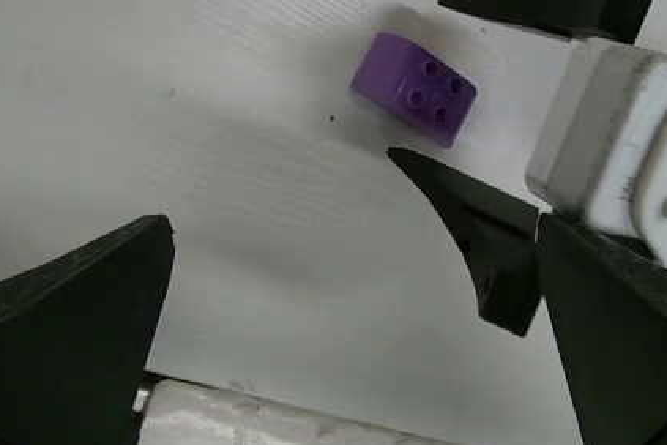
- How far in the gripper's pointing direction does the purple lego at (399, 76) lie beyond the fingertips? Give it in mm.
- 130 mm.
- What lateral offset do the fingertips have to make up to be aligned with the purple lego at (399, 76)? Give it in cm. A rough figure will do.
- Right by 2 cm.
